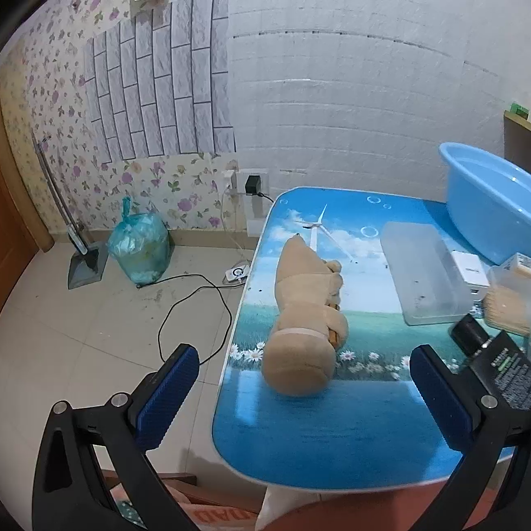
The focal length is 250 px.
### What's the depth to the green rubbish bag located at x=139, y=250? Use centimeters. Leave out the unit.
81

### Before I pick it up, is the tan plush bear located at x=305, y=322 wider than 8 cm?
no

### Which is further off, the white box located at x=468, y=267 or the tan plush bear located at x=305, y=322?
white box

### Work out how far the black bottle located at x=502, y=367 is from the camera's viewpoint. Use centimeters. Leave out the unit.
14

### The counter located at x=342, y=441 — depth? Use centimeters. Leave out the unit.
13

